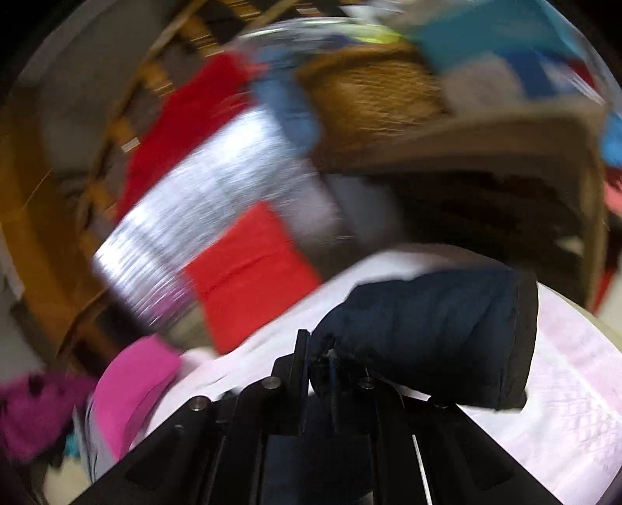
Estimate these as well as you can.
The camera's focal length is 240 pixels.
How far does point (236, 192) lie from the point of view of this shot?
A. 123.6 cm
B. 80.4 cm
B

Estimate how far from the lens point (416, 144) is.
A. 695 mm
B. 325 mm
B

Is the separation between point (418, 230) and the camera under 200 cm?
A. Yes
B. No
A

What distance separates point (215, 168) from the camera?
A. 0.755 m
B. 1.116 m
A

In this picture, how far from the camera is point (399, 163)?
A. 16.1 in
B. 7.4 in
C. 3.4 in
A

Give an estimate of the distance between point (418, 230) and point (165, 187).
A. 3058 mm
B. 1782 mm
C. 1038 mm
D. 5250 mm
C

